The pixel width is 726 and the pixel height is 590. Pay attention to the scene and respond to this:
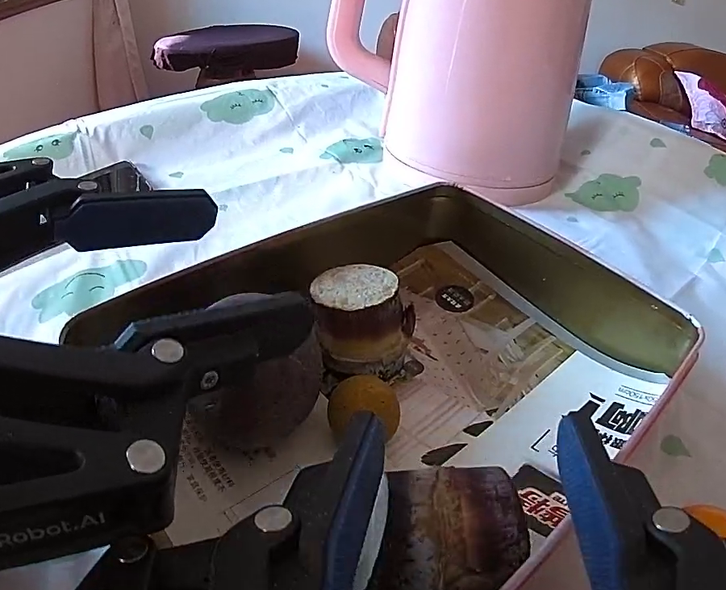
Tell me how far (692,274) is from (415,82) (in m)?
0.231

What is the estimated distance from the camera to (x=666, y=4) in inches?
78.38

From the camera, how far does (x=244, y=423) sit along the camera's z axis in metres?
0.148

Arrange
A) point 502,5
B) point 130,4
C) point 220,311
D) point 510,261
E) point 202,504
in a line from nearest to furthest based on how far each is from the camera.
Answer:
point 220,311, point 202,504, point 510,261, point 502,5, point 130,4

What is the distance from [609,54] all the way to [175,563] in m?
2.832

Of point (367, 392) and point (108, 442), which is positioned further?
point (367, 392)

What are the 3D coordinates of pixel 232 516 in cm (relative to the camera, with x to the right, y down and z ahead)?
(-4.5, 7.1, 14.7)

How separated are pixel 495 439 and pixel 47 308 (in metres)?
0.225

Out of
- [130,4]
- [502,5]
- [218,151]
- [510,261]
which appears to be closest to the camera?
[510,261]

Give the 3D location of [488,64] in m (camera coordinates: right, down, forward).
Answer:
(0.074, -0.147, 0.284)

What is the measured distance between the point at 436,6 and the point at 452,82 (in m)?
0.054

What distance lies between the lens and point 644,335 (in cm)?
18.4

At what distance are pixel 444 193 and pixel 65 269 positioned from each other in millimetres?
214

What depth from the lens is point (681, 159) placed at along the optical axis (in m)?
0.325

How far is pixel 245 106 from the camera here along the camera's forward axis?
400 mm

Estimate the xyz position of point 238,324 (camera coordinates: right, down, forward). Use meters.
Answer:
(-0.030, 0.007, 0.118)

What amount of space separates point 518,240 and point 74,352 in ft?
0.642

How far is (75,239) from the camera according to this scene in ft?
0.449

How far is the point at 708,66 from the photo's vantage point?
6.464ft

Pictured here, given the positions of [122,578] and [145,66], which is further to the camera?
[145,66]

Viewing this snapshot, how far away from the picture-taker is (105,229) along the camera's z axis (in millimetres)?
143

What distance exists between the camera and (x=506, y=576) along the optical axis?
0.102 metres

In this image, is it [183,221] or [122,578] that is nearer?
[122,578]
